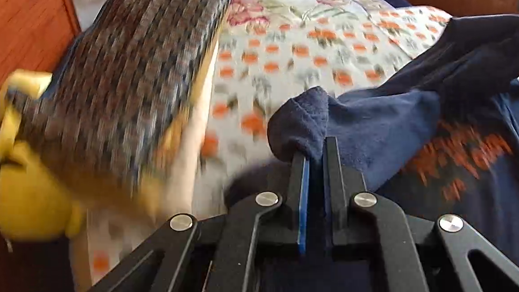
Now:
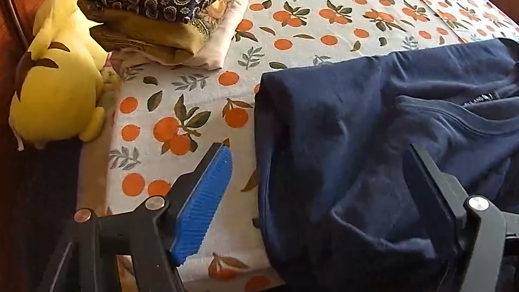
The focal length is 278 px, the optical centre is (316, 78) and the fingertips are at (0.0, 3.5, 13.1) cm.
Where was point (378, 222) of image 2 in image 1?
out of view
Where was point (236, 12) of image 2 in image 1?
[195, 130]
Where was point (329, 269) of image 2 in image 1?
out of view
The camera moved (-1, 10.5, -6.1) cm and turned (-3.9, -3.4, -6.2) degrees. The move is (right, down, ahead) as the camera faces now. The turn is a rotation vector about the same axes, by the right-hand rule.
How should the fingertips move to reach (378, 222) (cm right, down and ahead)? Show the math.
Same point in image 1: out of view, so can't triangulate
Depth by eye ≈ 14.9 cm
Right of the camera ≈ 3.7 cm
Down from the camera ≈ 8.7 cm
Offset = (right, down, depth) − fingertips = (3.7, 8.7, 14.9) − (0.0, 3.5, 13.1) = (3.7, 5.2, 1.8) cm
If I closed now, would that point be between the fingertips? no
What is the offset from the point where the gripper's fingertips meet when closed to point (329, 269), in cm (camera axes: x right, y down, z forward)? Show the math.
Same point in image 1: out of view, so can't triangulate
Depth by eye ≈ 13.6 cm
Right of the camera ≈ 0.7 cm
Down from the camera ≈ 11.3 cm
Offset = (right, down, depth) − fingertips = (0.7, 11.3, 13.6) − (0.0, 3.5, 13.1) = (0.7, 7.8, 0.5) cm
If I closed now, would that point be between the fingertips? no
